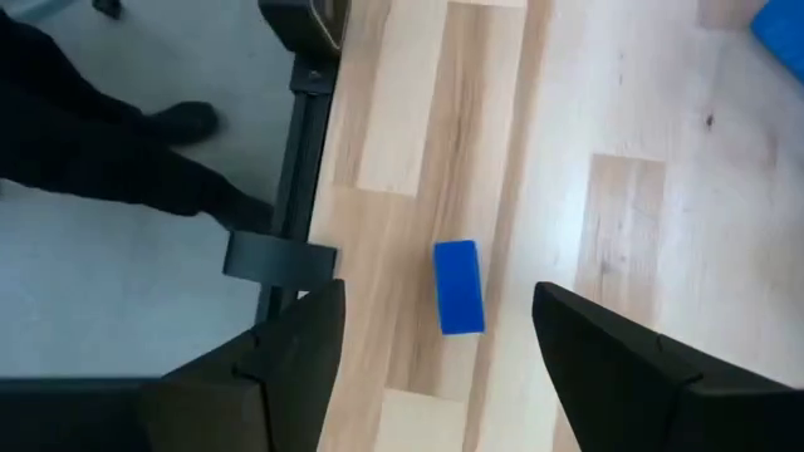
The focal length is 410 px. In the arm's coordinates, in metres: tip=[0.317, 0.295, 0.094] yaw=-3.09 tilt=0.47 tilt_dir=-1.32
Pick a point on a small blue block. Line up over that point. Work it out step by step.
Small blue block: at (459, 288)
Going straight down, the gripper lands at: (442, 290)
Gap right in the image ~ 0.006 m
Gap up in the image ~ 0.001 m
Image right, in the arm's axes = (cos(yaw), sin(yaw)) = (cos(-3.09), sin(-3.09)) = (-0.999, -0.052)
Image up, in the arm's axes = (-sin(yaw), cos(yaw)) = (0.052, -0.999)
Move = gap right * image right + gap up * image up = 0.006 * (-0.999, -0.052) + 0.001 * (0.052, -0.999) = (-0.006, -0.001) m
Target = tip + move = (0.317, 0.295) + (-0.006, -0.001) = (0.311, 0.294) m
Length of the move = sqrt((-0.006)**2 + (-0.001)**2) = 0.006 m
Lined up to begin with (within 0.02 m)? 0.006 < 0.02, so yes
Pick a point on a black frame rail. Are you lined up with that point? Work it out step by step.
Black frame rail: at (302, 188)
Going straight down, the gripper lands at: (442, 290)
Gap right in the image ~ -0.075 m
Gap up in the image ~ 0.051 m
Image right, in the arm's axes = (cos(yaw), sin(yaw)) = (cos(-3.09), sin(-3.09)) = (-0.999, -0.052)
Image up, in the arm's axes = (-sin(yaw), cos(yaw)) = (0.052, -0.999)
Move = gap right * image right + gap up * image up = -0.075 * (-0.999, -0.052) + 0.051 * (0.052, -0.999) = (0.078, -0.047) m
Target = tip + move = (0.317, 0.295) + (0.078, -0.047) = (0.395, 0.248) m
Length of the move = sqrt(0.078**2 + (-0.047)**2) = 0.091 m
Lined up (within 0.02 m)? 0.091 >= 0.02, so no
